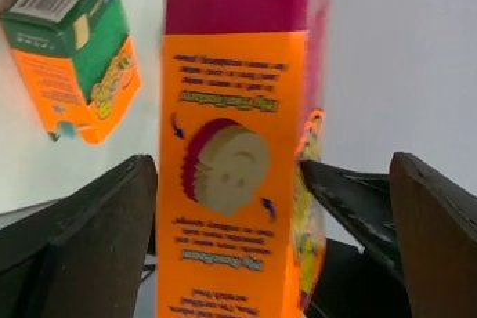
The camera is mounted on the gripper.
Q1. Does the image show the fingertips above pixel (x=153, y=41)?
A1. no

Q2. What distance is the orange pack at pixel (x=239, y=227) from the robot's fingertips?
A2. 0.020 metres

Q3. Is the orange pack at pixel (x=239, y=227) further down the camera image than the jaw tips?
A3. yes

